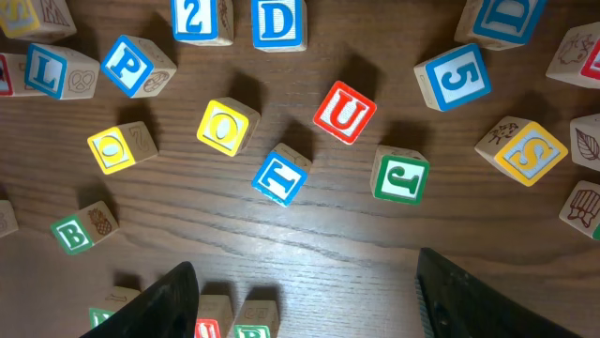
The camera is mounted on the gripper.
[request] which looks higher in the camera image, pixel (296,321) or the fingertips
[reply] The fingertips are higher in the camera image.
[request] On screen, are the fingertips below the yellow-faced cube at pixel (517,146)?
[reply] Yes.
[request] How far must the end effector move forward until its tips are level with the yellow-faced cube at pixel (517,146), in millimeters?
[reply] Roughly 97 millimeters ahead of the tips.
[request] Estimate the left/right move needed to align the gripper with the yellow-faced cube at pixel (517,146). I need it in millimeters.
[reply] From here, 131 millimeters right.
